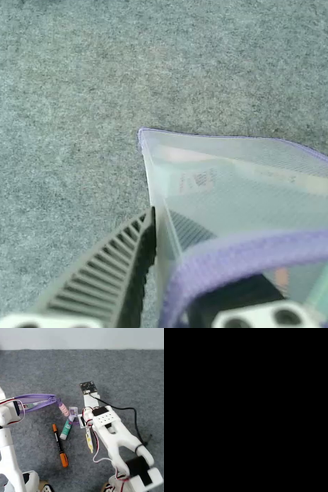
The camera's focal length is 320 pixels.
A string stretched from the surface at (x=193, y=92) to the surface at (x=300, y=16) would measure 13.7 centimeters.
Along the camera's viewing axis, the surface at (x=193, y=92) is 29.4 centimeters out.
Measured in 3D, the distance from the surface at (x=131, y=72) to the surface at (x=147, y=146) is 7.6 centimeters.
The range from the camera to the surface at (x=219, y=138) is 27.8 centimeters.
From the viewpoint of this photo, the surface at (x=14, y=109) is 29.1 centimeters away.
